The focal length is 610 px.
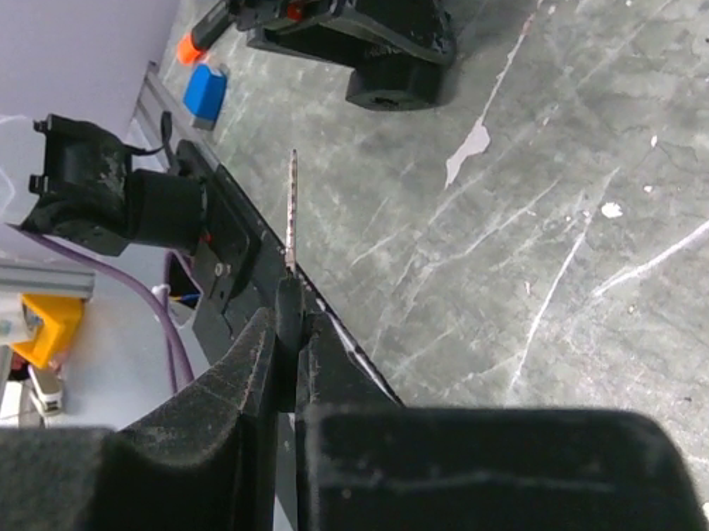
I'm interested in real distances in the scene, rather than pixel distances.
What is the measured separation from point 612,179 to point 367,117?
0.551ft

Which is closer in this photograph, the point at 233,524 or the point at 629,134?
the point at 233,524

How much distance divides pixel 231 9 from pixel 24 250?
605mm

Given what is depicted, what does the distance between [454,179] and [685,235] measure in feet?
0.377

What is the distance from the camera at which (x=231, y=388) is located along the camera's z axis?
0.303ft

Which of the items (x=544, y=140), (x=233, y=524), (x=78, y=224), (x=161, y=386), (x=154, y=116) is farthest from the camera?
(x=154, y=116)

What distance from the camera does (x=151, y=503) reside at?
3.9 cm

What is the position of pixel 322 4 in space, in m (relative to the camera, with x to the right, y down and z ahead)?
(-0.014, -0.110, 0.253)

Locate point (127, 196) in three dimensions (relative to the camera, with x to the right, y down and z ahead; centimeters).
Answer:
(-17.7, -5.4, 46.6)

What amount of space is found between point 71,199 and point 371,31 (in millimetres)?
265

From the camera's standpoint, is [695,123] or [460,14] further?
[460,14]

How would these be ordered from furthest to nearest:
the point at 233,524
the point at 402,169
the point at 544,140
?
the point at 402,169 > the point at 544,140 > the point at 233,524

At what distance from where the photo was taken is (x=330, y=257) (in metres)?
0.380

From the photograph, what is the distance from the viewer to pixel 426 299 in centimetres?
31.1

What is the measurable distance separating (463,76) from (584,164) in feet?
0.290

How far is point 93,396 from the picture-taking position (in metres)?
0.737

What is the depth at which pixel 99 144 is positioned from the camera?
44.6 cm

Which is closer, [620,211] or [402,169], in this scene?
[620,211]

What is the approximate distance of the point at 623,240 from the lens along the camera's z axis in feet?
0.762

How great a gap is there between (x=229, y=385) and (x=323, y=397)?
1.5cm

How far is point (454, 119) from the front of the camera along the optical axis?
30.9cm

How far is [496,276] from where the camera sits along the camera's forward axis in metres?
0.277

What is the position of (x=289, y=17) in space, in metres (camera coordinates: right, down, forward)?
(-0.029, -0.109, 0.263)
